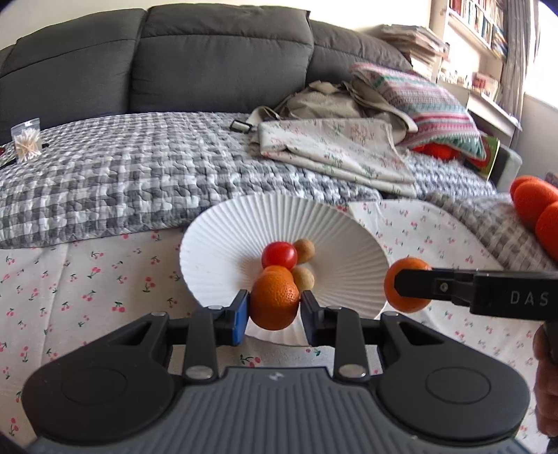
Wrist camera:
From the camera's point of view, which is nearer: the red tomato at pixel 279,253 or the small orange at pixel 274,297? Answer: small orange
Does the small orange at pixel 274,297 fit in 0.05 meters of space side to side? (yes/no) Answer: yes
